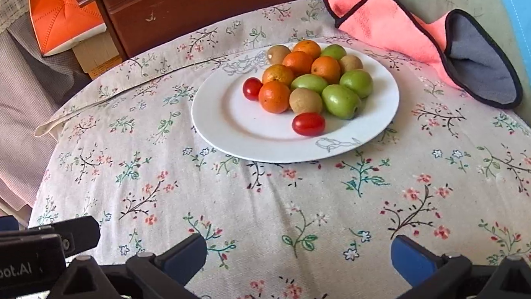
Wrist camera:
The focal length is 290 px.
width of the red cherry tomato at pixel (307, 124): 19 mm.
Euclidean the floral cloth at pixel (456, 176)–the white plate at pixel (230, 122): 202 mm.
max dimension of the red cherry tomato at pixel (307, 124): 27 mm.
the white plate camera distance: 257 mm.
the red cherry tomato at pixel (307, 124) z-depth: 230 mm.
